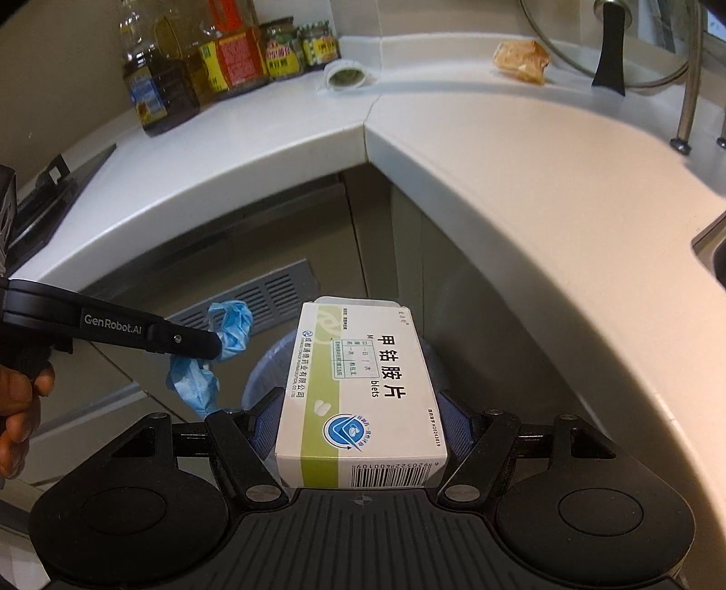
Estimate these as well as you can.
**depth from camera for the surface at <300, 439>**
11.3cm

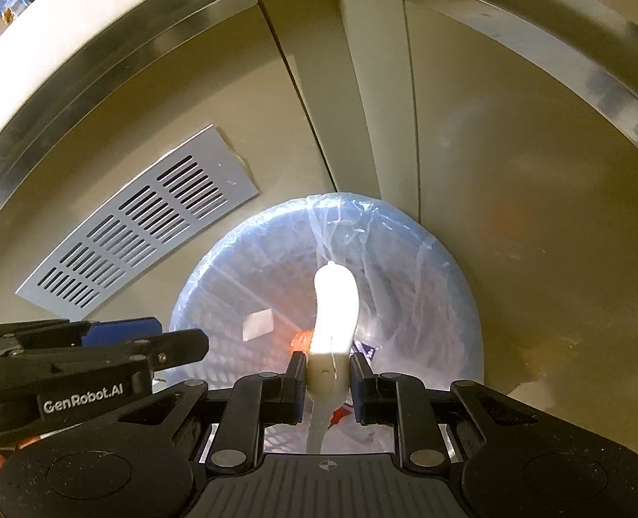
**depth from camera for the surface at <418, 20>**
11.9cm

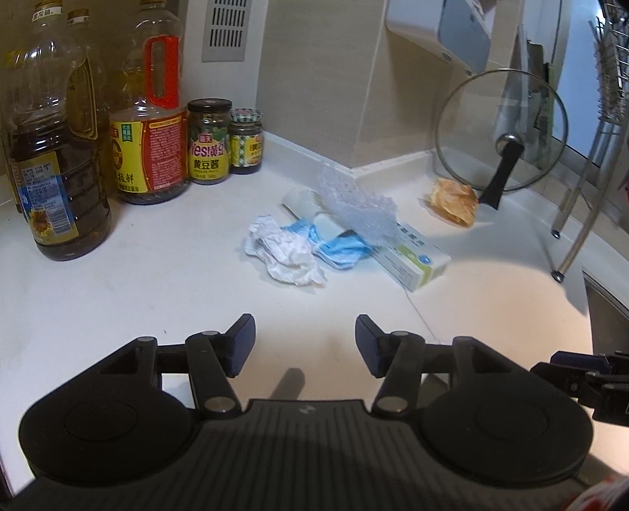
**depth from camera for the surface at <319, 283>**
29.9cm

